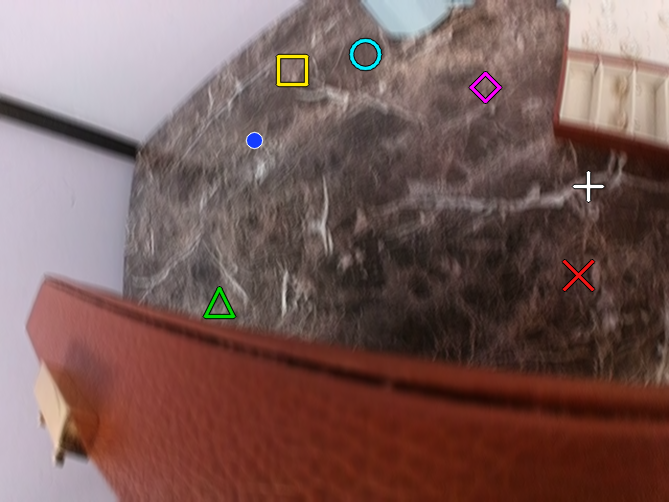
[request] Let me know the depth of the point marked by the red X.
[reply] 0.181 metres
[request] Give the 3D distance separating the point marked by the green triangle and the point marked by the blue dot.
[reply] 0.194 metres
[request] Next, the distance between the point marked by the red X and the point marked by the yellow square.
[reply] 0.366 metres
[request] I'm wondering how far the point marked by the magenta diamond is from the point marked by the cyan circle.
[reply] 0.137 metres
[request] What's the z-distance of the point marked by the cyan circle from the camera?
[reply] 0.321 metres
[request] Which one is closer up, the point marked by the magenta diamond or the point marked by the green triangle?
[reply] the point marked by the magenta diamond
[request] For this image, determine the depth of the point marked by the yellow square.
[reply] 0.389 metres
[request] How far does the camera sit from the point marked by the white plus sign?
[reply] 0.183 metres
